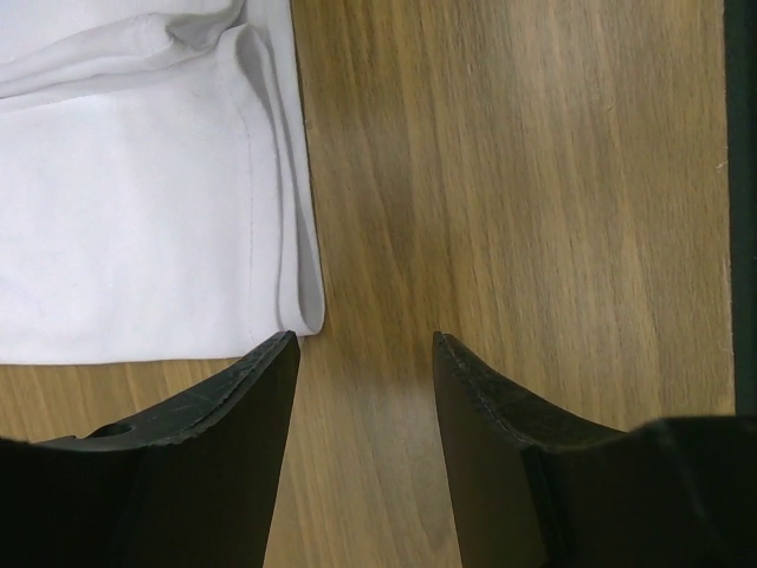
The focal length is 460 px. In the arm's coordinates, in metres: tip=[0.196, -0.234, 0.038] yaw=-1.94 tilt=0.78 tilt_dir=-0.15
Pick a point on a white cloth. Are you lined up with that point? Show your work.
White cloth: pixel (159, 227)
Spot straight below the gripper: (380, 325)
Gap right in the image ≈ -0.089 m
Gap up in the image ≈ 0.038 m
Image right, in the arm's axes = (cos(yaw), sin(yaw)) = (cos(-1.94), sin(-1.94)) = (-0.361, -0.933)
Image up, in the arm's axes = (-sin(yaw), cos(yaw)) = (0.933, -0.361)
Move = gap right · image right + gap up · image up = -0.089 · (-0.361, -0.933) + 0.038 · (0.933, -0.361) = (0.068, 0.069) m
Goal = tip + move = (0.196, -0.234) + (0.068, 0.069) = (0.264, -0.165) m
Length of the move = √(0.068² + 0.069²) = 0.097 m
Lined up (within 0.02 m)? 0.097 ≥ 0.02, so no
